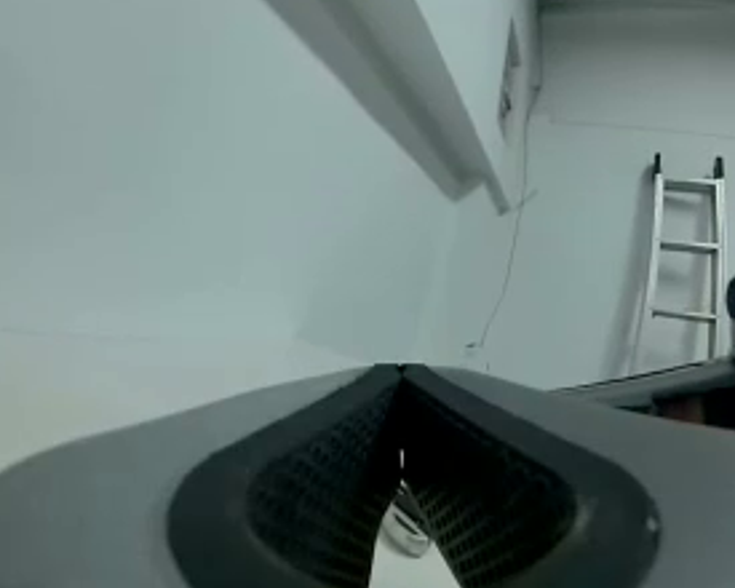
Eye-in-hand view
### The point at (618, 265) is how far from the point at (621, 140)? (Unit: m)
0.754 m

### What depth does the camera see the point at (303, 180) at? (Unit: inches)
30.5 in

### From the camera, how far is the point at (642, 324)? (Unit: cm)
179.0 cm

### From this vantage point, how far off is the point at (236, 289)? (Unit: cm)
70.6 cm

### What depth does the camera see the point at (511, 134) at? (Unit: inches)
72.9 in

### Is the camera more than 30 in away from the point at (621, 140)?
yes

